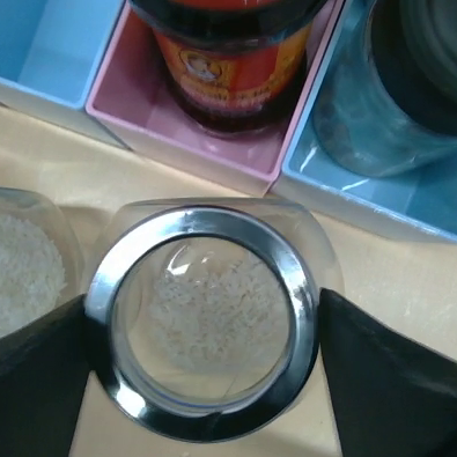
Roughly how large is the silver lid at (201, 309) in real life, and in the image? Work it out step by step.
Physical size ≈ 6.9 cm
Edges: (201, 205), (201, 441)
Apparent size = 441 - 205 = 236 px
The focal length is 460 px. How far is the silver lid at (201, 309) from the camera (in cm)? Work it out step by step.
Distance = focal length × physical size / apparent size = 460 × 6.9 / 236 = 13.4 cm
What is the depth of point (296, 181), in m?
0.164
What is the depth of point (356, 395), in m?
0.101
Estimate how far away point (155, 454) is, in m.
0.234
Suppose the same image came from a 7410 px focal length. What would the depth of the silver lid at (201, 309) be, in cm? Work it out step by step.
Distance = focal length × physical size / apparent size = 7410 × 6.9 / 236 = 216.6 cm
